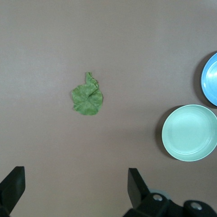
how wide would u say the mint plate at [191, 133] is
201 mm
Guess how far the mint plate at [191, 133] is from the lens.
608 mm
